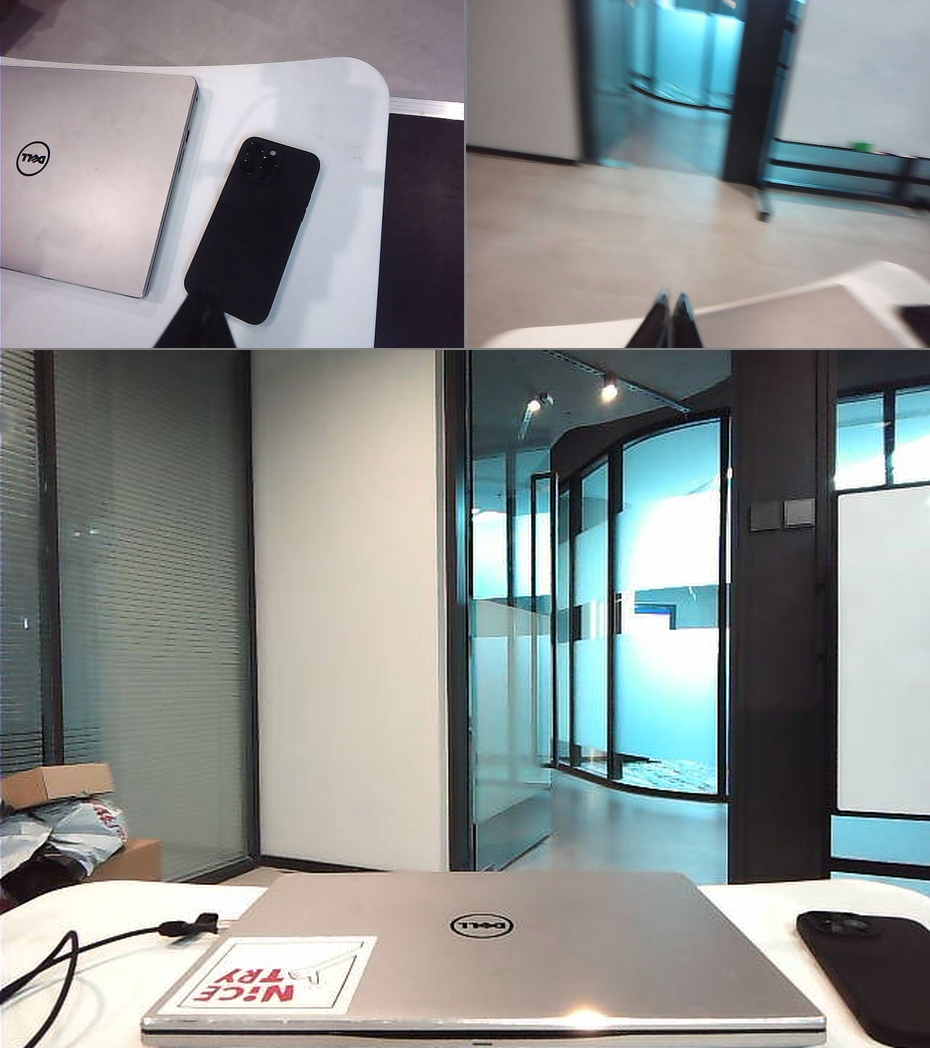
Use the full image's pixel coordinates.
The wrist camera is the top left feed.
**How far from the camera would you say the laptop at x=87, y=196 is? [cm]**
33.0 centimeters

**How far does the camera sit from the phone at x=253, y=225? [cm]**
30.0 centimeters

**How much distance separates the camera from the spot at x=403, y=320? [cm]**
38.3 centimeters

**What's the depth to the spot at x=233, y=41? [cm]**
122.3 centimeters

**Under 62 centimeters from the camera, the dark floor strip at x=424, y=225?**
yes

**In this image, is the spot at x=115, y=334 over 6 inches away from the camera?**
yes

